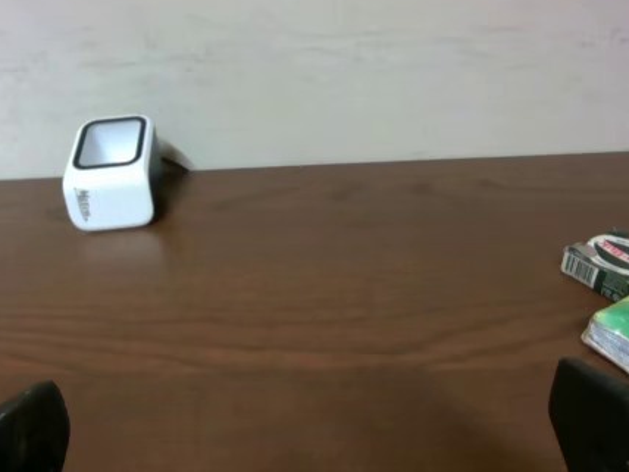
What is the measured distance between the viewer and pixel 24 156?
0.616m

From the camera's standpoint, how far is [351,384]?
1.015 feet

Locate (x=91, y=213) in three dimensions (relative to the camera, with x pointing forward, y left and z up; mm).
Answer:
(481, 229, 23)

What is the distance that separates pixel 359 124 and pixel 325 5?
0.139m

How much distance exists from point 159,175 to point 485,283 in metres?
0.390

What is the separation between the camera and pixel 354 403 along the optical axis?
29.7 centimetres

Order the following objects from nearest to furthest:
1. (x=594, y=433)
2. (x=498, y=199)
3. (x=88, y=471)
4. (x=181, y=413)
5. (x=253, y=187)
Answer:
(x=594, y=433) → (x=88, y=471) → (x=181, y=413) → (x=498, y=199) → (x=253, y=187)

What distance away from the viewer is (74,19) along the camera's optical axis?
1.732ft

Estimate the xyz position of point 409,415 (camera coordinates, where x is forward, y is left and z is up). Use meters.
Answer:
(0.288, -0.057, -0.108)

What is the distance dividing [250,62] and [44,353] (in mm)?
376

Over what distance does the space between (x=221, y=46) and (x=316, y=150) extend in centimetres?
16.7

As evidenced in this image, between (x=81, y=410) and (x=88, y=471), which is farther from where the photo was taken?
(x=81, y=410)

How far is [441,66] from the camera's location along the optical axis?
550mm

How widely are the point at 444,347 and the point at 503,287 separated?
0.291 feet

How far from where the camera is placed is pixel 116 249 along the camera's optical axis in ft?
1.530

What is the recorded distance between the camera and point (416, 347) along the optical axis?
336 millimetres

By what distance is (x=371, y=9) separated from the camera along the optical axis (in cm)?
52.0

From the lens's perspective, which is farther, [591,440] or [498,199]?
[498,199]

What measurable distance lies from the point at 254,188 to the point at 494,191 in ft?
0.890

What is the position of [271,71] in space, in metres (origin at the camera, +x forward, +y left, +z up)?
(0.555, 0.051, 0.192)

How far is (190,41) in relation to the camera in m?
0.539

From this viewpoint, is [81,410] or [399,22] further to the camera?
[399,22]

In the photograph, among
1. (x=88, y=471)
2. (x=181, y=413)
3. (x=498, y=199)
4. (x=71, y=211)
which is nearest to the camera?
(x=88, y=471)
